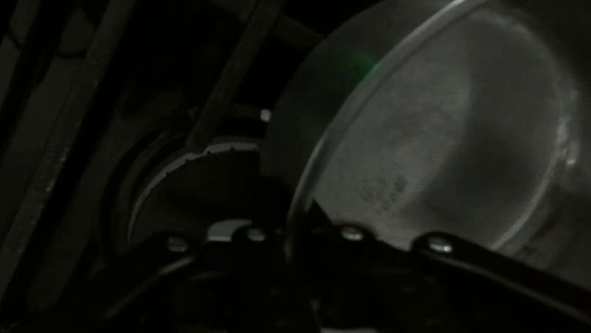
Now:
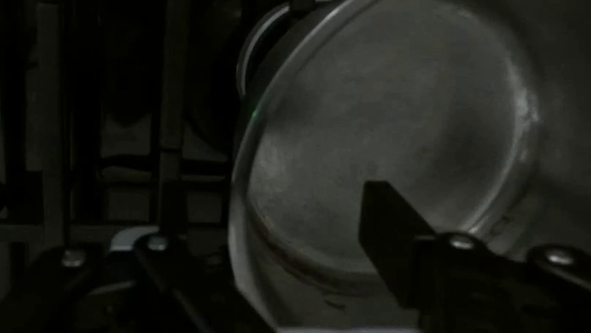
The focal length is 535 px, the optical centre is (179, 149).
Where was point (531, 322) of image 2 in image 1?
on the gripper
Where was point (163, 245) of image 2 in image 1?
on the gripper
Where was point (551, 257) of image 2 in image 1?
on the gripper
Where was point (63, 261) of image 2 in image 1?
on the gripper
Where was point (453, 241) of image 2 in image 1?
on the gripper
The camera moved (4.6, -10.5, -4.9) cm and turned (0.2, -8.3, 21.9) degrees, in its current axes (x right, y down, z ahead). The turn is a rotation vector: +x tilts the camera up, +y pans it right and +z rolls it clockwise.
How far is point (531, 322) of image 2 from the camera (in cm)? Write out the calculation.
Match in image 1: it moves with the camera, so can't triangulate
Depth by eye ~ 11.5 cm
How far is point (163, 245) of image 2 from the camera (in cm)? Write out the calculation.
Match in image 1: it moves with the camera, so can't triangulate
Depth by eye ~ 12.3 cm
